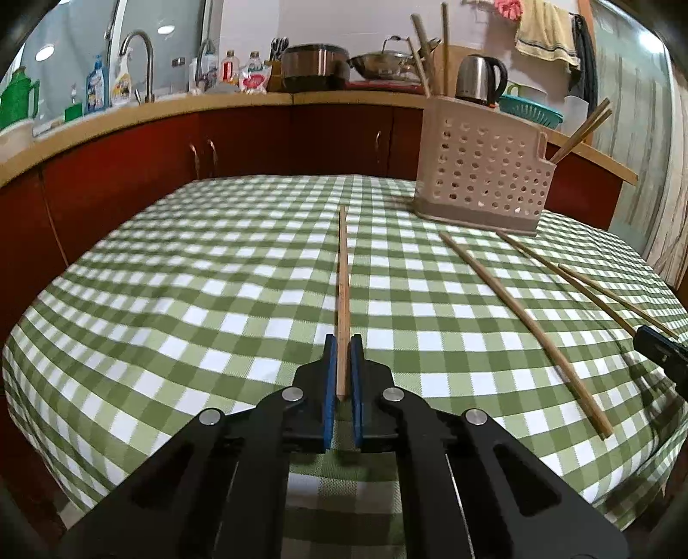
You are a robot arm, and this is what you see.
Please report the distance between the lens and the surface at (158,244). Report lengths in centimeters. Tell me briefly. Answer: The depth of the surface at (158,244) is 23.0 centimeters.
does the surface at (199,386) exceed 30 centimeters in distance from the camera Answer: Nope
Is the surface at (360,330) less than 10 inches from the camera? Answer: Yep
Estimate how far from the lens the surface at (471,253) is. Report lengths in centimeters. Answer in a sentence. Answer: The surface at (471,253) lies at roughly 23.7 centimeters from the camera.
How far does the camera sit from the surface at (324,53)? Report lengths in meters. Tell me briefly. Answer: The surface at (324,53) sits 0.730 meters from the camera.
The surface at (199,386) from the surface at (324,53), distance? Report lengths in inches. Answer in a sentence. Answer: The direct distance between the surface at (199,386) and the surface at (324,53) works out to 42.9 inches.
